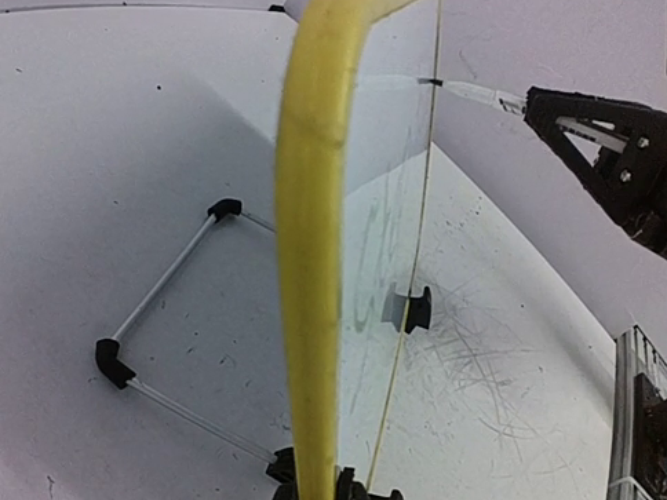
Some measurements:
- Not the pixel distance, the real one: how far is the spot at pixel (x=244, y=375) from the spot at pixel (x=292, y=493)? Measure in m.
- Approximately 0.167 m
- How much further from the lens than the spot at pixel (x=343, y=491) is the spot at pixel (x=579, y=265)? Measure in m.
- Approximately 0.523 m
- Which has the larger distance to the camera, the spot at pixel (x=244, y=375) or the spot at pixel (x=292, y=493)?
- The spot at pixel (x=244, y=375)
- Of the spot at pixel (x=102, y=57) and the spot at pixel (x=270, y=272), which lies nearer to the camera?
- The spot at pixel (x=270, y=272)
